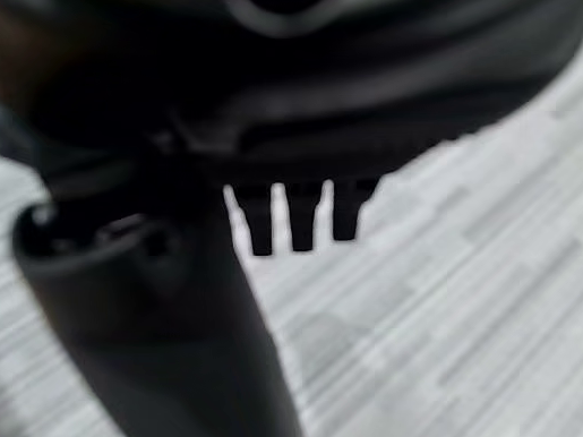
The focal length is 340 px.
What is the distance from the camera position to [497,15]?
5.3 centimetres

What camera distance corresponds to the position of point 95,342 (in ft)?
0.204

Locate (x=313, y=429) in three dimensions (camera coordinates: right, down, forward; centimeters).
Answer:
(3.0, 29.6, 45.4)

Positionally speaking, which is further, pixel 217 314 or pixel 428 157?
pixel 428 157

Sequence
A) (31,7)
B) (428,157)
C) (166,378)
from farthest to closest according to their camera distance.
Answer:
1. (428,157)
2. (166,378)
3. (31,7)

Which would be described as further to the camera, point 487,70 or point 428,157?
point 428,157

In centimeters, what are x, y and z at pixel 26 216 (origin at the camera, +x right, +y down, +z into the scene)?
(-4.8, 0.0, 6.4)

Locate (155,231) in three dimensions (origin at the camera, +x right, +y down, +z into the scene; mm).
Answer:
(-24, 2, 62)

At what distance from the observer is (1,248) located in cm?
55.3

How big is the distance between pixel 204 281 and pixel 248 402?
0.035 meters

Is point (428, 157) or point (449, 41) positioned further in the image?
point (428, 157)

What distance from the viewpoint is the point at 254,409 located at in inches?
3.21

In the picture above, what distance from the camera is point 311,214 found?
12.2 cm

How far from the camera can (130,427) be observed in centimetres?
7.3

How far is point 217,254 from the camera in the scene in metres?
0.070

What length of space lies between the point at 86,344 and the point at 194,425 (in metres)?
0.030

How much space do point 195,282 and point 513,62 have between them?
0.068 m

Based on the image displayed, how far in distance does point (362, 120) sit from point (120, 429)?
0.269 ft

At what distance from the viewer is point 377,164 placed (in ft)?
0.240

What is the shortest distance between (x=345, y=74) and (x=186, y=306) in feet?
0.162

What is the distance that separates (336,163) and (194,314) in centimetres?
4.1

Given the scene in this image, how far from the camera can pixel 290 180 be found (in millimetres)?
75

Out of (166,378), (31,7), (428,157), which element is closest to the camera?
(31,7)
